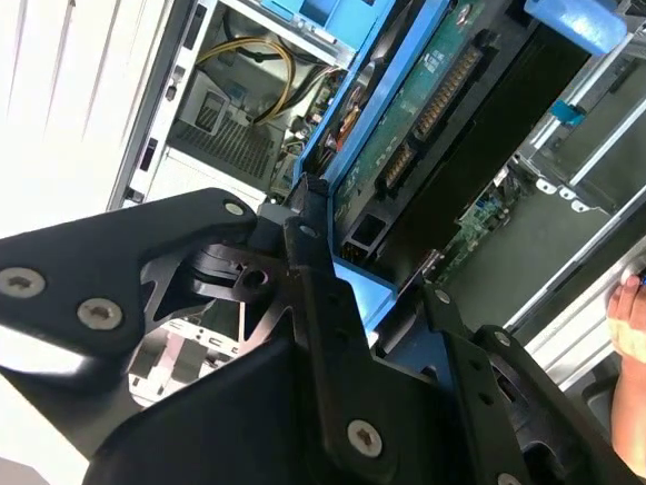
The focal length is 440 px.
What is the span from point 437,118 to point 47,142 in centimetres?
50.1

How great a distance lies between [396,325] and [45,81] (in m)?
0.481

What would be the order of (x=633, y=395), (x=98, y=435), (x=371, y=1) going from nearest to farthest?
1. (x=98, y=435)
2. (x=371, y=1)
3. (x=633, y=395)

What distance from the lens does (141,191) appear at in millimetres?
322

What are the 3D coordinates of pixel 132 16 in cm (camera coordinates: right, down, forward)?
(-18.0, -21.5, 41.7)

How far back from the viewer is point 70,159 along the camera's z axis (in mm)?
490

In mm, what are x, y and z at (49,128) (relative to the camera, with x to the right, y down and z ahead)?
(-295, -123, 473)

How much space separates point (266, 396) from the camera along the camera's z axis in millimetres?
71

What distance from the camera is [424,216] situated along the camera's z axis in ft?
0.407

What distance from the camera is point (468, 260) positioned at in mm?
516

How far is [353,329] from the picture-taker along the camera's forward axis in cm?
8.4

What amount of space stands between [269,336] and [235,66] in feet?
1.271

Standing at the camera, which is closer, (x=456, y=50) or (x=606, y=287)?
(x=456, y=50)

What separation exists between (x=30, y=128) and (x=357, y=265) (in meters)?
0.489

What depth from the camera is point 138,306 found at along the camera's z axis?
7.1 cm

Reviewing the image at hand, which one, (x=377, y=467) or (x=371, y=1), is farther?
(x=371, y=1)

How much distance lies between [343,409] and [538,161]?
31.5 centimetres

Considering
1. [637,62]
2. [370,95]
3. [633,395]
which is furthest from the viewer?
[633,395]

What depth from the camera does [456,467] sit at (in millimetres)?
72

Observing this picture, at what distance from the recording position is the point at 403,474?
67 millimetres

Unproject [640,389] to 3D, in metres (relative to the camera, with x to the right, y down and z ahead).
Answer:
(0.462, 0.214, 0.632)

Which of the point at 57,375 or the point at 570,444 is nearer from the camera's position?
the point at 57,375

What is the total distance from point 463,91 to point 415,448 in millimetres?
83
